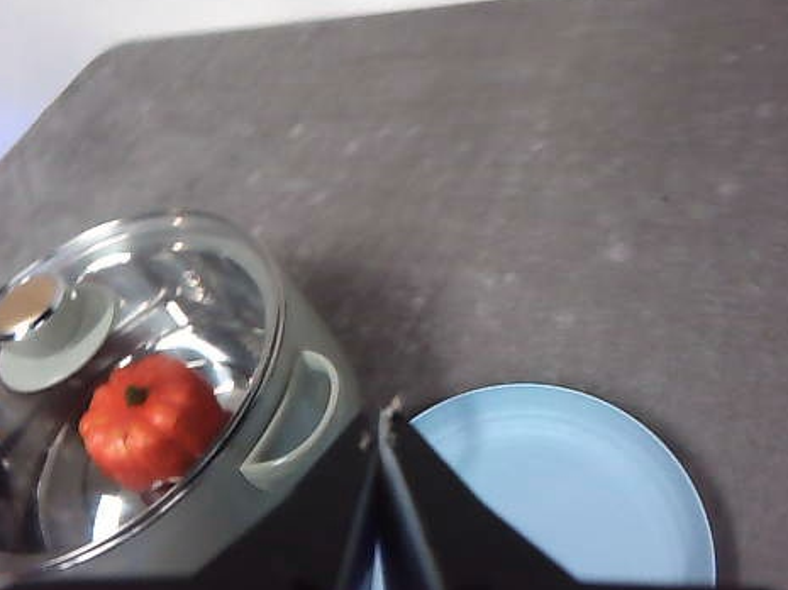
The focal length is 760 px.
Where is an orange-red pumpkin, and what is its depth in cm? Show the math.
Position in the image: (149, 416)
Endpoints: (102, 470), (197, 375)
Span in pixels = sqrt((197 - 102)**2 + (470 - 375)**2) = 134 px
True span ~ 7.4 cm
Distance = focal length * true span / span in pixels = 760 * 7.4 / 134 = 42.0 cm
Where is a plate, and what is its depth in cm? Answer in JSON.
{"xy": [571, 480], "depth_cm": 43.2}
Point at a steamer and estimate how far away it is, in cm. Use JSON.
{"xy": [282, 389], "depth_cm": 38.8}
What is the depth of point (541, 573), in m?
0.079
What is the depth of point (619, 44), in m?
0.668
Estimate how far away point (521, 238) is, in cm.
56.4
